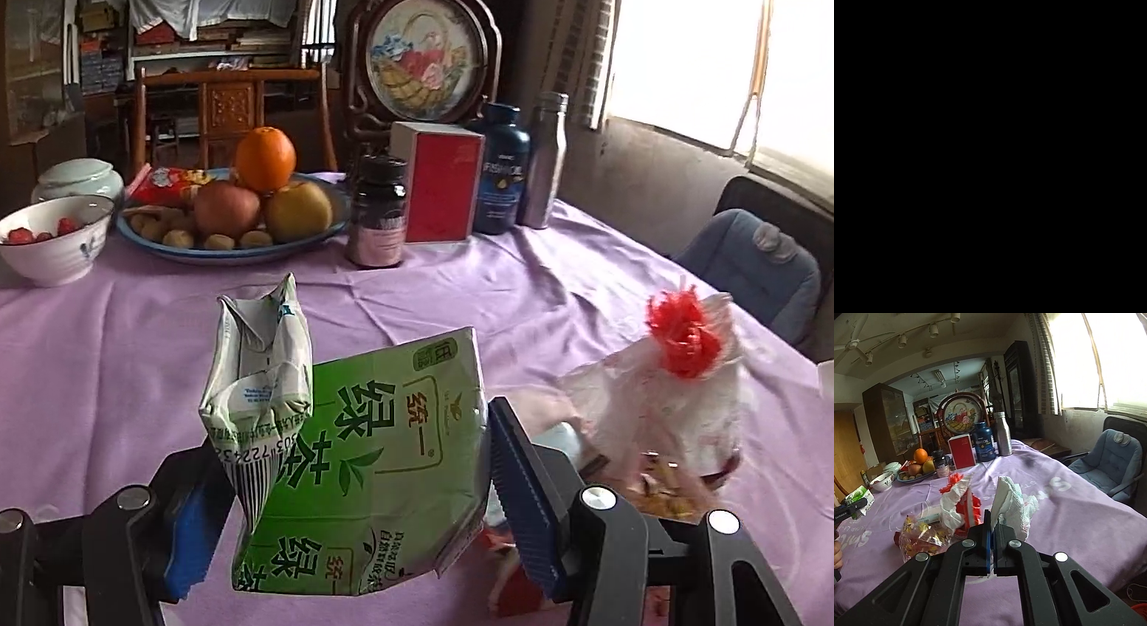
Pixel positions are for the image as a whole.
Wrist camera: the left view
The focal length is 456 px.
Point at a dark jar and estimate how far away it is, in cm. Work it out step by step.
Position in the image: (377, 211)
Endpoints: (351, 210), (404, 213)
Size in the image = √((404 - 351)² + (213 - 210)²) = 53 px
Actual size ≈ 5.6 cm
Distance = focal length · actual size / size in the image = 456 · 5.6 / 53 = 48.2 cm
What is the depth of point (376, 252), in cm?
48.4
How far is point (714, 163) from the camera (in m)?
1.01
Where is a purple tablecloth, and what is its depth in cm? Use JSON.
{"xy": [70, 352], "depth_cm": 31.2}
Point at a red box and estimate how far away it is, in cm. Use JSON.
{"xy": [443, 185], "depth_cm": 54.1}
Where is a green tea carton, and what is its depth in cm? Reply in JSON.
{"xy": [387, 471], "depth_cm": 10.0}
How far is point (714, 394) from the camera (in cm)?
20.2
